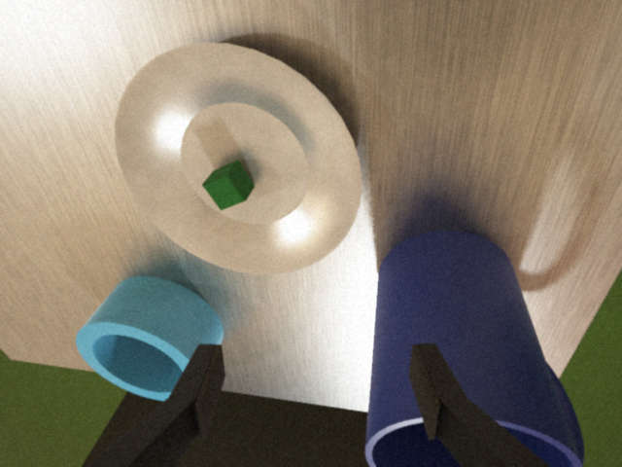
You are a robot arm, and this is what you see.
Is the separation between the mug and the tool tip below 5 in?
=> Yes.
Is the separation between the cube and the tool tip below 7.4 in?
=> Yes.
Is the separation between the roll of tape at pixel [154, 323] and the tool tip below 10 in?
=> Yes.
Is the separation between the plate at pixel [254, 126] and the tool tip below 7 in?
=> Yes.
Is the separation between point [567, 232] and the tool tip below 4 in?
=> No.
Is the separation between point [62, 50] and the tool tip below 10 in?
=> Yes.
Moving forward 6 in along where it's aimed, does the hand stay short of point [578, 206]?
=> No.
